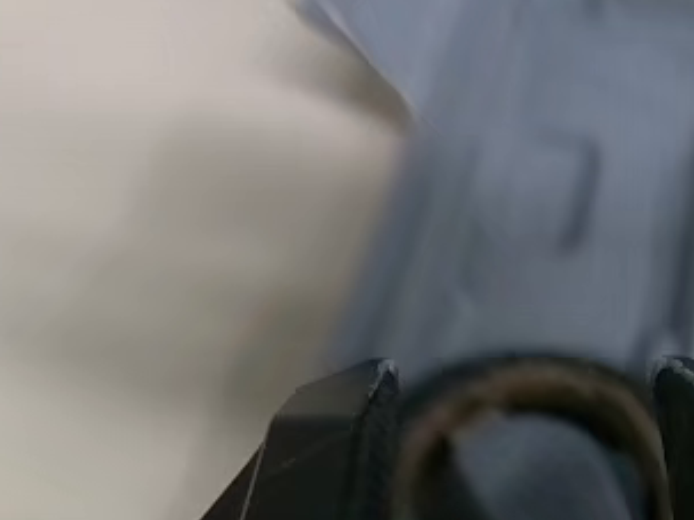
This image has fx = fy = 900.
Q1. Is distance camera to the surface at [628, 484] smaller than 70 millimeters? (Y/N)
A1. N

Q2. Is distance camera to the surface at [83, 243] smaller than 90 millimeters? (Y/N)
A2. N

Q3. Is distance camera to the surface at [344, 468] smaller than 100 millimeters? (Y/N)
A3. Y

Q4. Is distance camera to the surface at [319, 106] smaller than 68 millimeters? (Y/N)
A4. N

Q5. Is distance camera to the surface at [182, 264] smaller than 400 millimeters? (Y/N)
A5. Y

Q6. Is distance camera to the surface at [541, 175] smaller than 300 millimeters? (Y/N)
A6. Y

